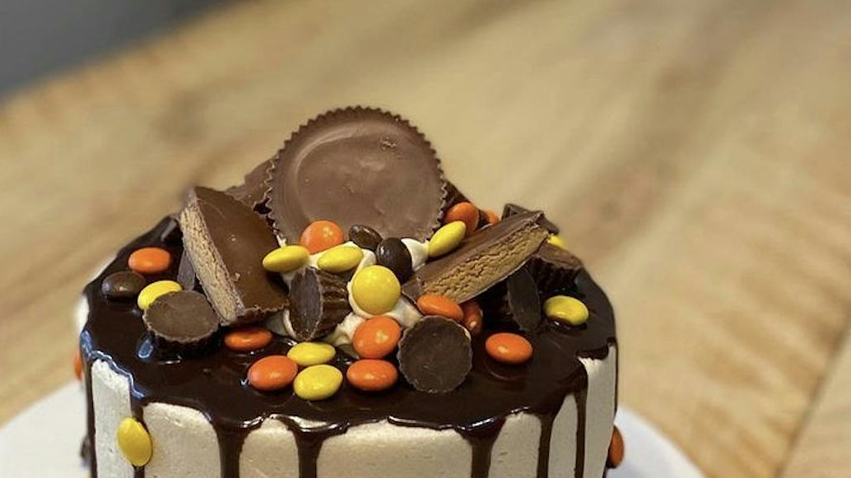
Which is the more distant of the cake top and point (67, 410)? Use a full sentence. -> Between the cake top and point (67, 410), the more distant from the lens is point (67, 410).
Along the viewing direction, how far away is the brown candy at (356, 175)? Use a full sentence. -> The distance between the lens and the brown candy at (356, 175) is 21.7 inches.
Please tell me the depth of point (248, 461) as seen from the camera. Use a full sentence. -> The photo places point (248, 461) at a depth of 19.7 inches.
